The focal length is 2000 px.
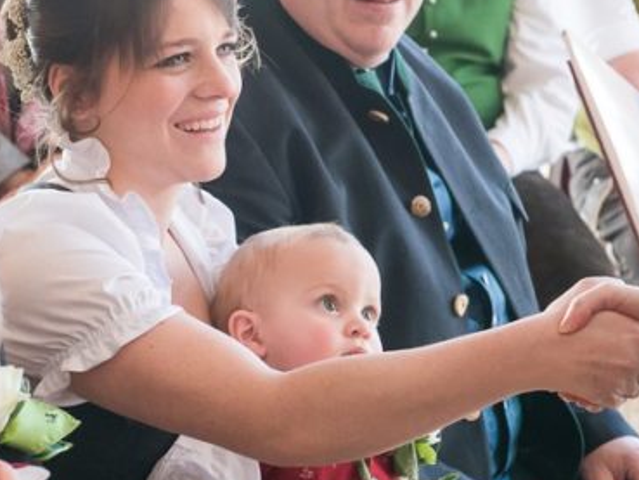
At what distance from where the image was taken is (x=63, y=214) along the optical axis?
7.00 ft

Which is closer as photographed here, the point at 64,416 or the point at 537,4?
the point at 64,416

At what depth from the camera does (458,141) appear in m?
2.81

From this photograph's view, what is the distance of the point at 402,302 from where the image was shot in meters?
2.55

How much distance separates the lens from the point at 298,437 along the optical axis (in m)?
2.01

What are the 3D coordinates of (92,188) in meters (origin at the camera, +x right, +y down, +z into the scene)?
(-0.25, -0.06, 2.20)

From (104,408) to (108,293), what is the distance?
0.15 metres

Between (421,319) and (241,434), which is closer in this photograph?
(241,434)

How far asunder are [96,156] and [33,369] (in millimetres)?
274

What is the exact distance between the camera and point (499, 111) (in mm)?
4070

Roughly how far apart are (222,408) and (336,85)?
0.77m

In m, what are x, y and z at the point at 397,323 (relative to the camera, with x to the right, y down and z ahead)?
(0.10, 0.11, 2.54)

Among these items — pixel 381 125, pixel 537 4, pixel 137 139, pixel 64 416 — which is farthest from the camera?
pixel 537 4

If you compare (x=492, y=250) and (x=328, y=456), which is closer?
(x=328, y=456)

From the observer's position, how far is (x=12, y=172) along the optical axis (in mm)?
3997

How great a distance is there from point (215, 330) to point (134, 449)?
0.17m

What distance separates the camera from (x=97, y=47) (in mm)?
2218

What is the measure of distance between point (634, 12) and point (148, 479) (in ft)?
8.13

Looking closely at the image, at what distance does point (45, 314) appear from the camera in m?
2.05

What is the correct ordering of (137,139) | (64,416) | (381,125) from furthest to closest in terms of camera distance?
(381,125) > (137,139) > (64,416)

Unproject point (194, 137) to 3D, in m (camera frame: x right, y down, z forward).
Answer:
(-0.14, -0.11, 2.23)

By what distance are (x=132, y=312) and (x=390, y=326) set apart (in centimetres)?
58

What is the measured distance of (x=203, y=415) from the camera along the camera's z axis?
201cm
